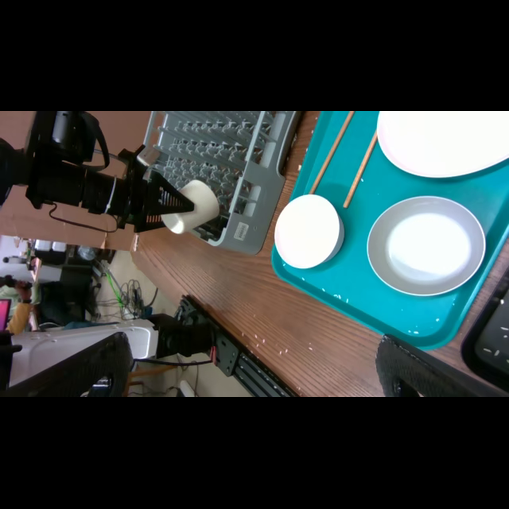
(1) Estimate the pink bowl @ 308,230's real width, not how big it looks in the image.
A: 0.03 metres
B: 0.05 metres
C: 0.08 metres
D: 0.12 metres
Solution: D
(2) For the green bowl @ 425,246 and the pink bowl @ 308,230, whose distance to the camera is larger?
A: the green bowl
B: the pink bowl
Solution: B
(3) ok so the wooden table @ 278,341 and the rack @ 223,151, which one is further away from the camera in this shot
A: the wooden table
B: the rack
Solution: B
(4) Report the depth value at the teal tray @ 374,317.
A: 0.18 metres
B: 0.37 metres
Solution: B
